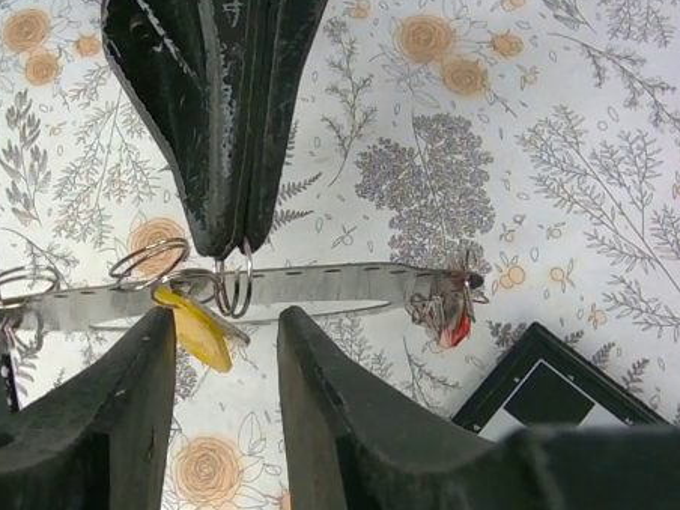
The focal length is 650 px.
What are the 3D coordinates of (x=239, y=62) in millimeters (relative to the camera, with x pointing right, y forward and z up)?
(-22, 139, 42)

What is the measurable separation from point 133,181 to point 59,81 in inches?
4.13

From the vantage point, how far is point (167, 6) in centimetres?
16.0

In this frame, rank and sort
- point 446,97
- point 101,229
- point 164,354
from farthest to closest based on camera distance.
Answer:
point 446,97 → point 101,229 → point 164,354

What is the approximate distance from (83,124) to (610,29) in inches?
14.71

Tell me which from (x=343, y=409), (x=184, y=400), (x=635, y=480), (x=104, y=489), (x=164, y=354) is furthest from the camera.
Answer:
(x=184, y=400)

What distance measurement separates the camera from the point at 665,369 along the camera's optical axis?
411 mm

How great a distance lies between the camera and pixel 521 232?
433mm

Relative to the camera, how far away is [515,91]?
462 mm

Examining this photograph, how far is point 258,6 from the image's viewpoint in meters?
0.139

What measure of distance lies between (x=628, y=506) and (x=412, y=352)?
0.379 meters

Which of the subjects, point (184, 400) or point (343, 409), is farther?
point (184, 400)

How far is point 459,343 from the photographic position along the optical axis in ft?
1.349

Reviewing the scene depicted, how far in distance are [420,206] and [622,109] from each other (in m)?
0.148

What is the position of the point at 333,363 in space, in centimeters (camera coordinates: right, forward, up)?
(-0.2, 10.9, -1.8)

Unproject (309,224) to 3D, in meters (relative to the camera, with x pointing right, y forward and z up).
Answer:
(-0.022, 0.431, 0.020)

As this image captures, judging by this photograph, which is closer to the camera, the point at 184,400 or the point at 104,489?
the point at 104,489

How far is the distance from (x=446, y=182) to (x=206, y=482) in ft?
0.793

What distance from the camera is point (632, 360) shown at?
41.2 centimetres

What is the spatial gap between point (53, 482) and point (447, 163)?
41.3 centimetres

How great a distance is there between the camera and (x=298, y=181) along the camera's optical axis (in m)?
0.440

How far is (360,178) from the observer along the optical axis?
44.1 cm

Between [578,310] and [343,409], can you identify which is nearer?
[343,409]
